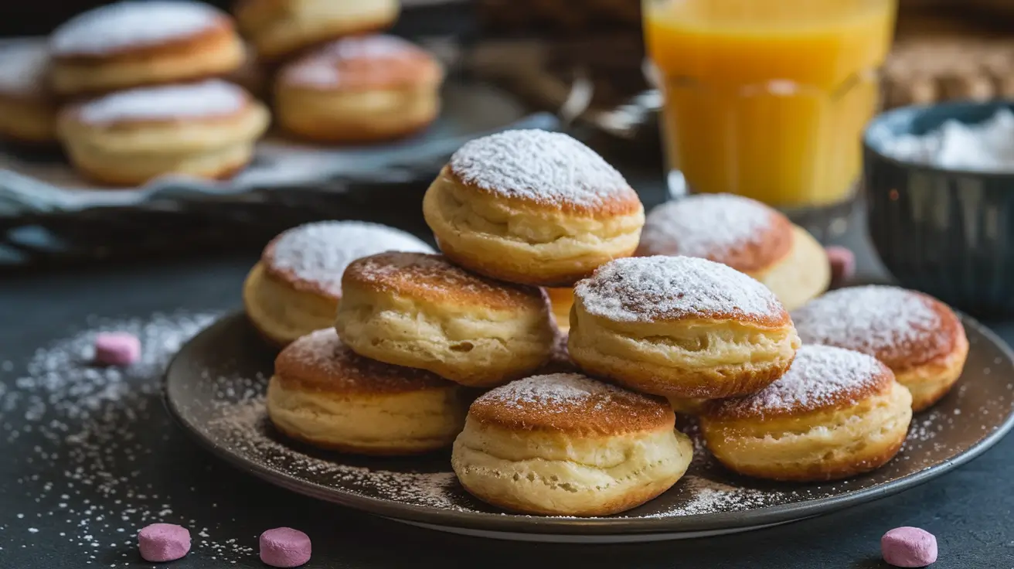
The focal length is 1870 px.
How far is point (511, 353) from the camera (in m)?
0.543
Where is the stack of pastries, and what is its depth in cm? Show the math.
Position in the image: (614, 344)
Edges: (250, 308), (959, 369)
Size in pixels = √((959 − 250)² + (369 − 308)²) = 712 px
True size ≈ 20.8 cm
Depth = focal length × true size ÷ size in pixels = 1870 × 20.8 ÷ 712 = 54.6 cm
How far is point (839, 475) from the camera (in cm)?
53.1
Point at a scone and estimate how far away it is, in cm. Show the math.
Position in the image: (569, 446)
Edges: (455, 446), (692, 448)
Size in pixels = √((692 − 455)² + (448 − 446)²) = 237 px
True size ≈ 6.5 cm
Depth = focal length × true size ÷ size in pixels = 1870 × 6.5 ÷ 237 = 51.3 cm
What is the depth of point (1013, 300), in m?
0.714
